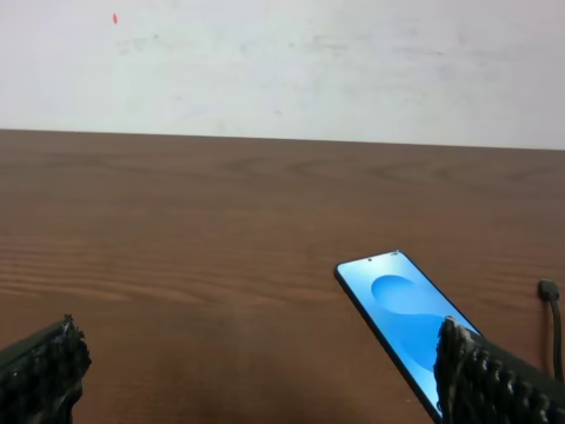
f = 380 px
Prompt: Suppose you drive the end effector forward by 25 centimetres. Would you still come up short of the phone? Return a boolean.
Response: false

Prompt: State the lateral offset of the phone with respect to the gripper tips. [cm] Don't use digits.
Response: twelve centimetres to the right

